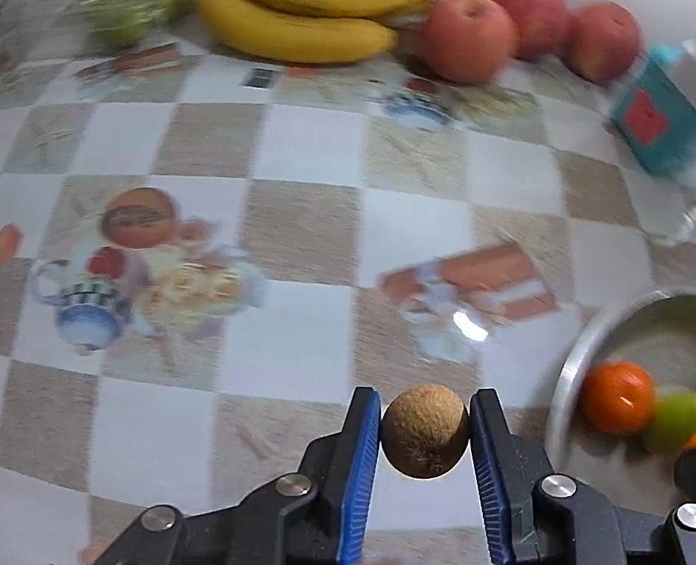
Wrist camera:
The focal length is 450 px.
In terms of distance to the camera, between pixel (273, 296) and the round brown fuzzy kiwi at pixel (424, 440) the larger belongs to pixel (273, 296).
Pixel (176, 369) and pixel (300, 520) differ in depth, and the closer of them is pixel (300, 520).
The depth of pixel (631, 470) is 199 mm.
The depth at pixel (291, 350) is 218 mm.
From the lens, pixel (147, 234) is about 237 mm away.
